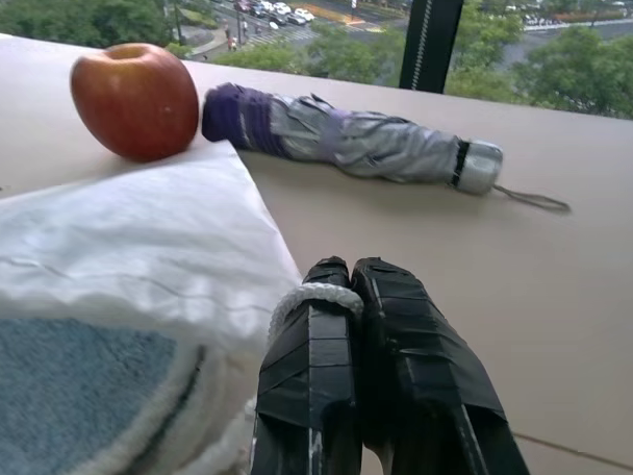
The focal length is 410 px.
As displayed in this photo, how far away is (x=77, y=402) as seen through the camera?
0.137 metres

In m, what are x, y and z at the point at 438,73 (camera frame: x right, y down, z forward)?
(0.225, -0.302, 0.756)

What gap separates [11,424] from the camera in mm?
134

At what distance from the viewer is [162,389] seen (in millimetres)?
136

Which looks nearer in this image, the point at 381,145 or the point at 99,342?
the point at 99,342

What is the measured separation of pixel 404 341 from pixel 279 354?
20 millimetres

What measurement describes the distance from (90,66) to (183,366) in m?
0.239

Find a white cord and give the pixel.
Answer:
(308, 293)

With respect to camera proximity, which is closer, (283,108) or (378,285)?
(378,285)

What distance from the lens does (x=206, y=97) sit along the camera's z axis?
331 millimetres

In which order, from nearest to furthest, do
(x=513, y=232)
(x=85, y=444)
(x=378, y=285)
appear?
(x=378, y=285) < (x=85, y=444) < (x=513, y=232)

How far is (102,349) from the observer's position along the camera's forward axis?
0.140m

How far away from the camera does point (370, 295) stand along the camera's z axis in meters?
0.076

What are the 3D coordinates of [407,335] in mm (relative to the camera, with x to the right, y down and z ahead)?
(14, 16, 65)

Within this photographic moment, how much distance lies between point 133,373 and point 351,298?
10.1 cm

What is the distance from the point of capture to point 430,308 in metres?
0.072

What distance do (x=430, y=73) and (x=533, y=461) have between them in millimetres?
734

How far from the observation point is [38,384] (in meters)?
0.138
